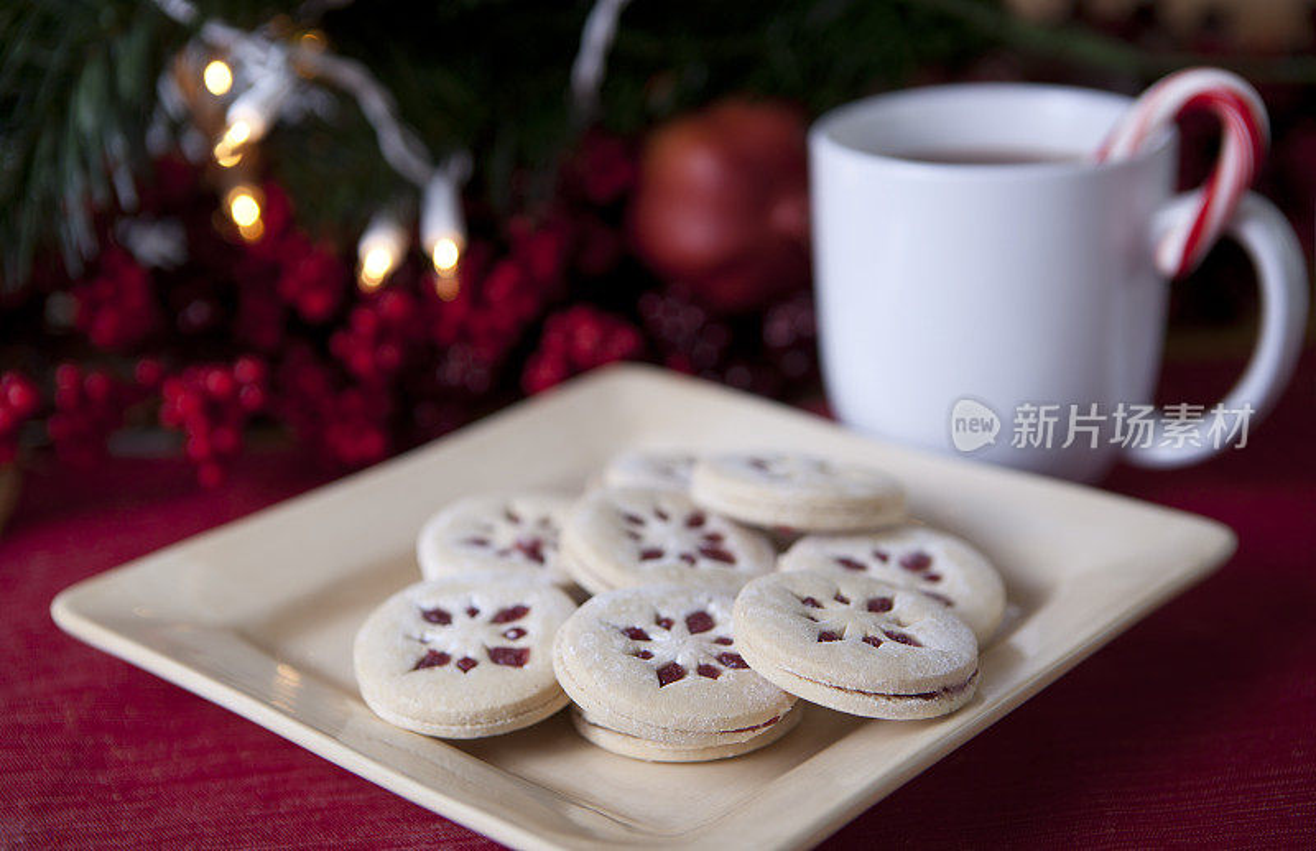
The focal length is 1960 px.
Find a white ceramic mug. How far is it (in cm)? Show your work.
Location: (1017, 277)
Endpoints: (815, 203), (1288, 376)
Size in pixels = √((1288 − 815)² + (376 − 203)²) = 504 px
Real size ≈ 13.1 cm
Depth = focal length × real size ÷ size in pixels = 1960 × 13.1 ÷ 504 = 50.9 cm
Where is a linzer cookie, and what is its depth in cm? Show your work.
Location: (857, 644)
Endpoints: (736, 613), (976, 675)
Size in pixels = √((976 − 736)² + (675 − 613)²) = 248 px
Real size ≈ 5.1 cm
Depth = focal length × real size ÷ size in pixels = 1960 × 5.1 ÷ 248 = 40.3 cm
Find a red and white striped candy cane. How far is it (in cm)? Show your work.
Location: (1227, 167)
Endpoints: (1190, 270), (1203, 68)
Size in pixels = √((1203 − 1190)² + (270 − 68)²) = 202 px
Real size ≈ 5.2 cm
Depth = focal length × real size ÷ size in pixels = 1960 × 5.2 ÷ 202 = 50.5 cm
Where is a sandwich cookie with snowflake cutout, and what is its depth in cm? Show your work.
Location: (667, 677)
Endpoints: (558, 631), (788, 728)
Size in pixels = √((788 − 558)² + (728 − 631)²) = 250 px
Real size ≈ 5.1 cm
Depth = focal length × real size ÷ size in pixels = 1960 × 5.1 ÷ 250 = 40.0 cm
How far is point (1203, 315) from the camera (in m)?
0.629
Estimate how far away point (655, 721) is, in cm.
39.4
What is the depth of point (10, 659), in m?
0.465
